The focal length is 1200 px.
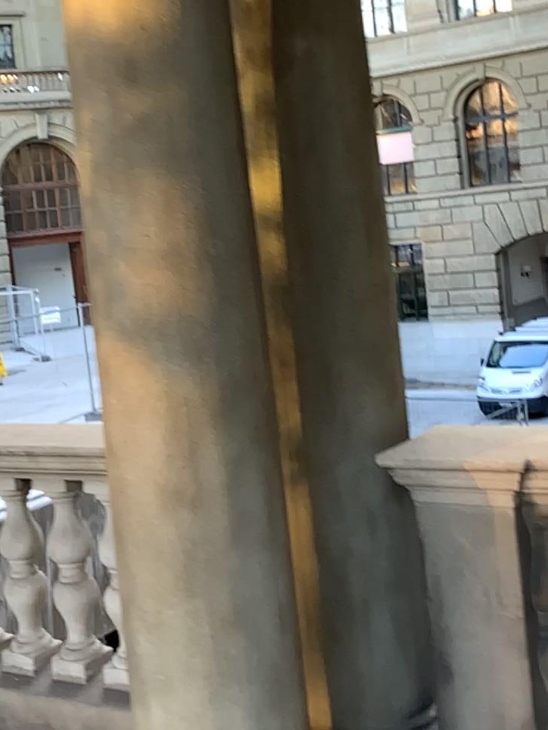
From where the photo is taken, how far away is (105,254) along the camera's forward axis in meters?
2.65

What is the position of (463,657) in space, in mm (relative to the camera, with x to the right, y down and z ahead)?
(483, 743, 3169)

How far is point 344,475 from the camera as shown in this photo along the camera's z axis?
10.6 feet

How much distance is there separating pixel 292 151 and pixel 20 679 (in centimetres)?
211

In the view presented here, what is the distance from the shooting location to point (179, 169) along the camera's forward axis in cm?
259

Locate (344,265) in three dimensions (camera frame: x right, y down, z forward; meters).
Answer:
(0.19, -0.26, 3.18)

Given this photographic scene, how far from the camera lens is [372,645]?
329 centimetres

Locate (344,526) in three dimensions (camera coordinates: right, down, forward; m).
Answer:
(0.19, 0.43, 3.25)

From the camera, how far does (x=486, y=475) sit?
301 cm

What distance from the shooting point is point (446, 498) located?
10.1 feet

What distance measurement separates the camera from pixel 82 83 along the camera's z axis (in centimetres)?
262

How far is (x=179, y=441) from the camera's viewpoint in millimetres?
2660

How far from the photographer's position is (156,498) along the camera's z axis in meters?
2.69
